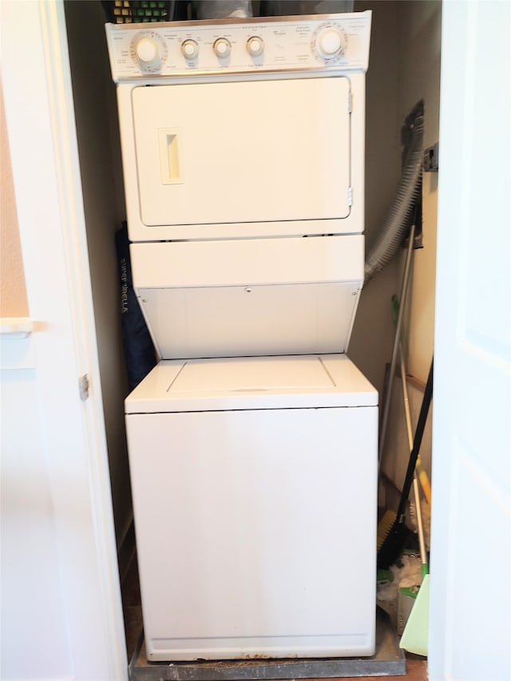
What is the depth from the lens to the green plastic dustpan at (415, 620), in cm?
137.9
